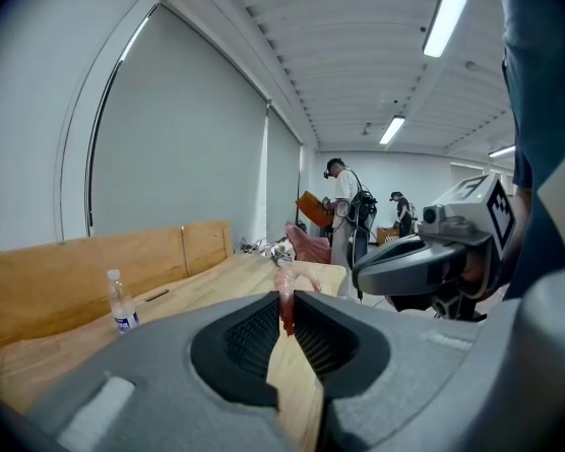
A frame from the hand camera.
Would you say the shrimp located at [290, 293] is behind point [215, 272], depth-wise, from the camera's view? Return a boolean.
False
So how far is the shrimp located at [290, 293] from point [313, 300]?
About 2.0 cm
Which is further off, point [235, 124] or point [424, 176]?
Point [424, 176]
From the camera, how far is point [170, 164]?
About 81.1 cm
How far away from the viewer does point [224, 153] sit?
About 127.8 cm
